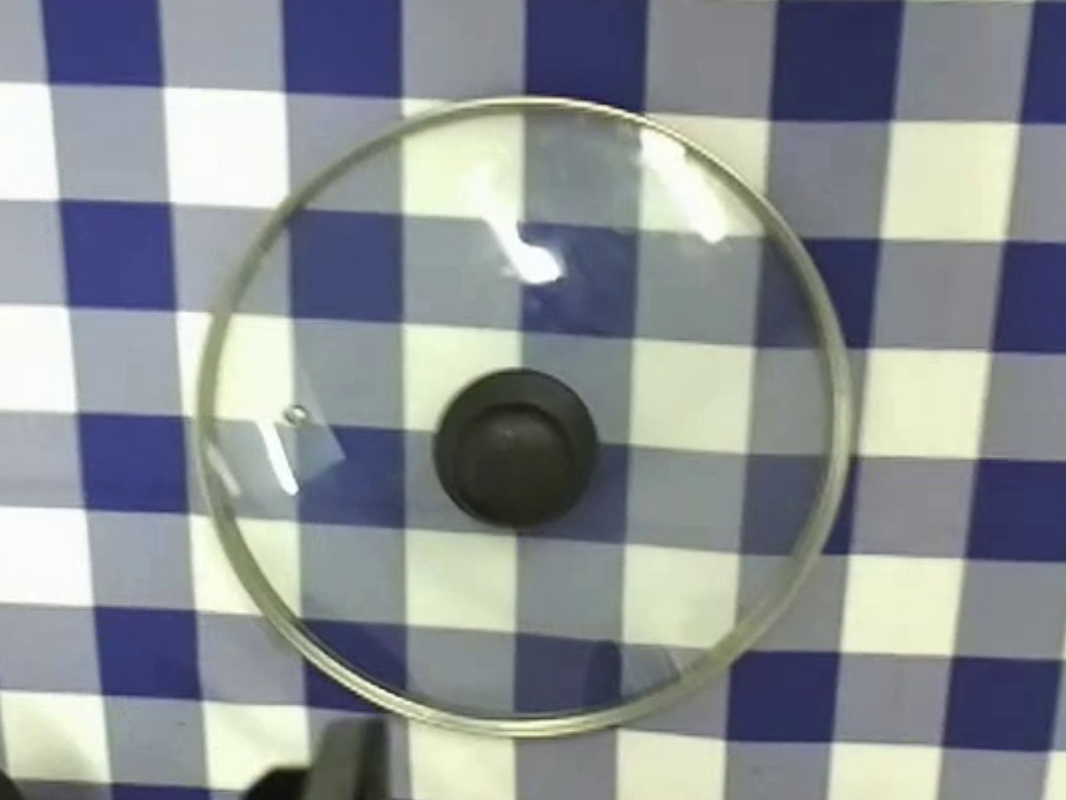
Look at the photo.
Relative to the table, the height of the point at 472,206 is 0 mm.
